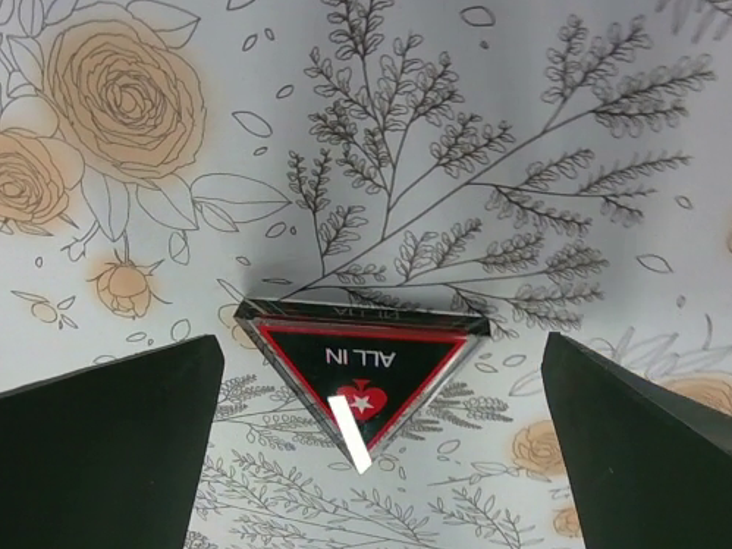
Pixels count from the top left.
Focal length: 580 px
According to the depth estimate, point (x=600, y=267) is 14.8 centimetres from the camera.
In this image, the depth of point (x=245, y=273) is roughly 16.2 centimetres.
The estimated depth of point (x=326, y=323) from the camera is 16.1 centimetres.
